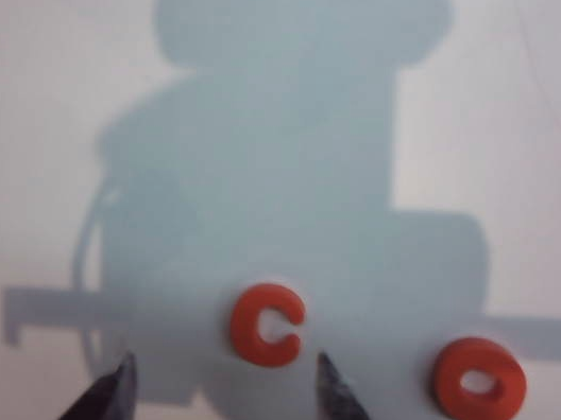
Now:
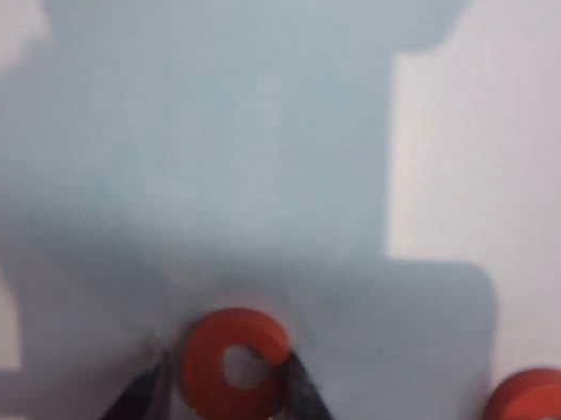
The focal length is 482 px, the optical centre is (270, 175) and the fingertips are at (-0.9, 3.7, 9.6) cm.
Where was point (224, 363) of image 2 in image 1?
[260, 321]
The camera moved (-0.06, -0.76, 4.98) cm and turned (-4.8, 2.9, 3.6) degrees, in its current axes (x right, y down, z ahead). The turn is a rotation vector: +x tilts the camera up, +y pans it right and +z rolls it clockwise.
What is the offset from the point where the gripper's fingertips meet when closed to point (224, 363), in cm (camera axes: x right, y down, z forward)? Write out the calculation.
Same point in image 1: (260, 321)
Lens distortion: small
With the camera's turn undone = (260, 321) rotated by (4.8, -2.9, -3.6) degrees = (244, 279)
Shift in y = 279 - 363 = -84 px
Pixels from centre = 279 - 175 = 104 px
Depth = (focal length · move down - pixels from centre · move ahead) / shift = (482 · (-0.76) - 104 · 4.98) / (-84) = (-366.32 - 517.92) / (-84) = -884.24 / (-84) = 10.5 cm
Right of the camera = (x - centre x) · depth / focal length = (224 - 270) · 10.5 / 482 = -1.0 cm
Down from the camera = (y - centre y) · depth / focal length = (363 - 175) · 10.5 / 482 = 4.1 cm
Offset = (right, down, depth) - fingertips = (-1.0, 4.1, 10.5) - (-0.9, 3.7, 9.6) = (-0.1, 0.4, 0.9) cm
Is that point where the fingertips would close? maybe
